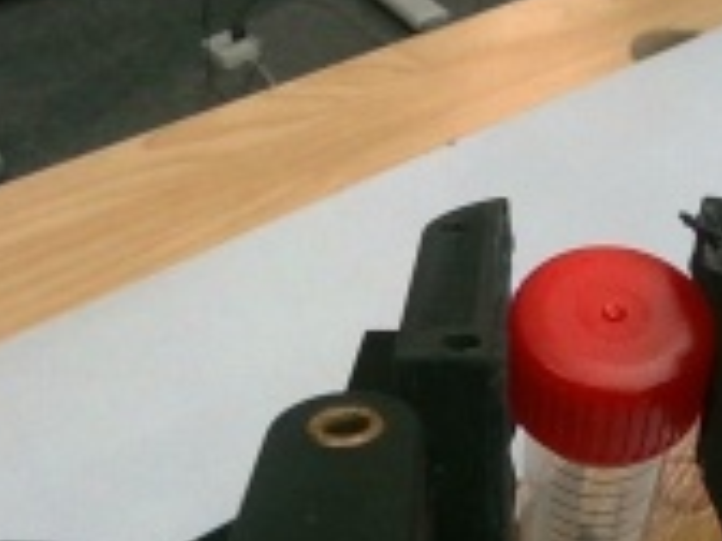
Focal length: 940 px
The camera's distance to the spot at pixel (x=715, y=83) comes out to 37.4 cm.
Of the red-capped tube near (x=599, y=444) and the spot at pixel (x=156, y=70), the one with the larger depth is the spot at pixel (x=156, y=70).
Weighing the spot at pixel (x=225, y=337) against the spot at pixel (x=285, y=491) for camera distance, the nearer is the spot at pixel (x=285, y=491).
